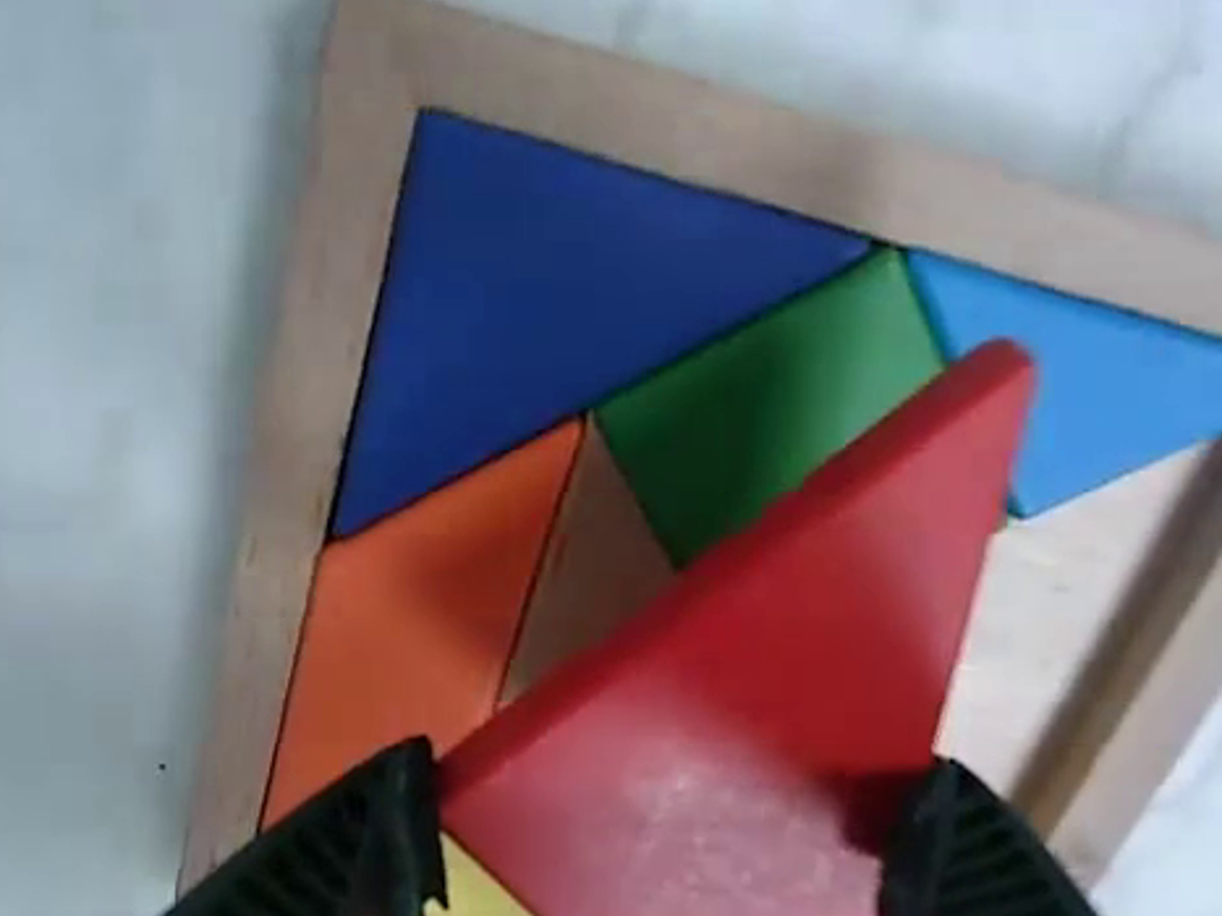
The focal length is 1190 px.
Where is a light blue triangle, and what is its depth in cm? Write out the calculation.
Location: (1113, 383)
Edges: (1063, 502), (1118, 311)
Apparent span = √((1118 − 1063)² + (502 − 311)²) = 199 px
True span ≈ 2.4 cm
Depth = focal length × true span ÷ apparent span = 1190 × 2.4 ÷ 199 = 14.4 cm
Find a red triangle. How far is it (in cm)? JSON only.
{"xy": [747, 749], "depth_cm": 13.1}
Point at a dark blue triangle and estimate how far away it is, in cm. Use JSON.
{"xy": [550, 289], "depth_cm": 14.4}
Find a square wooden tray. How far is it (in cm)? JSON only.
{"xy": [281, 550], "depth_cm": 16.0}
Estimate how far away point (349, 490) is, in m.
0.156
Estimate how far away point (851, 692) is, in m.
0.130
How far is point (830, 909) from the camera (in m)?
0.140
